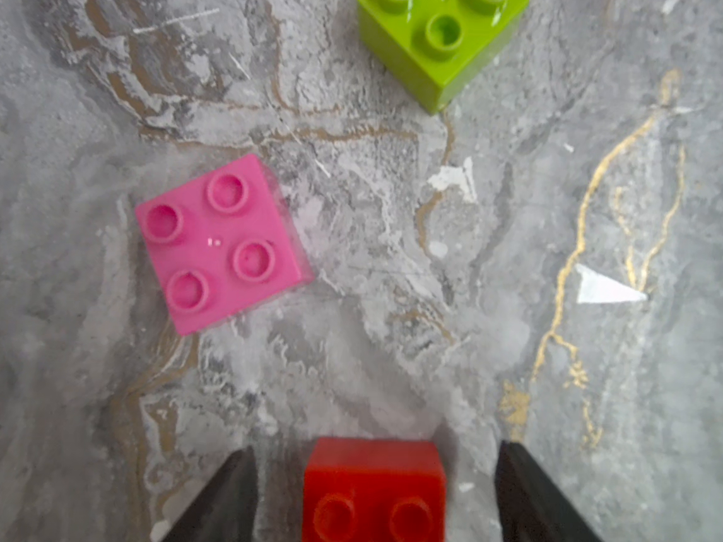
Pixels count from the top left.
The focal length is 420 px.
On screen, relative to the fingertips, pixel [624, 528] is lower.
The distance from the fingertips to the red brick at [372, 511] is 0.8 centimeters.
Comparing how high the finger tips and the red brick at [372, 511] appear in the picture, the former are higher.
